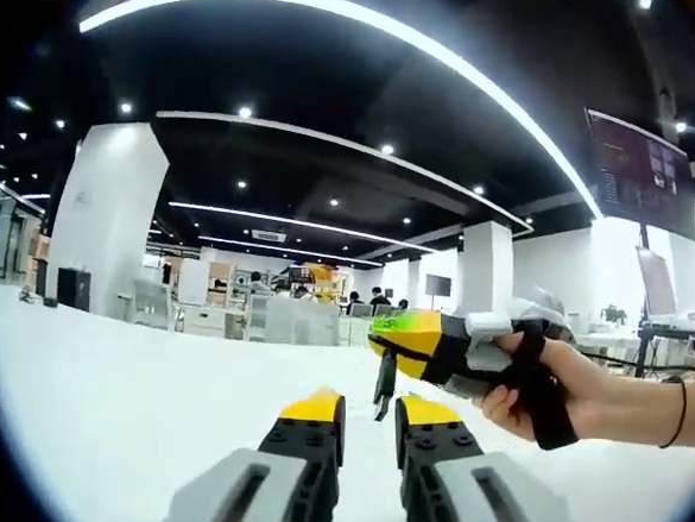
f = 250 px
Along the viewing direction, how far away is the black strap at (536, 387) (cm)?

13 centimetres

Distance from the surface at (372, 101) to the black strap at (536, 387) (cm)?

281 centimetres

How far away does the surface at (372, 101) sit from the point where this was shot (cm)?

229 centimetres

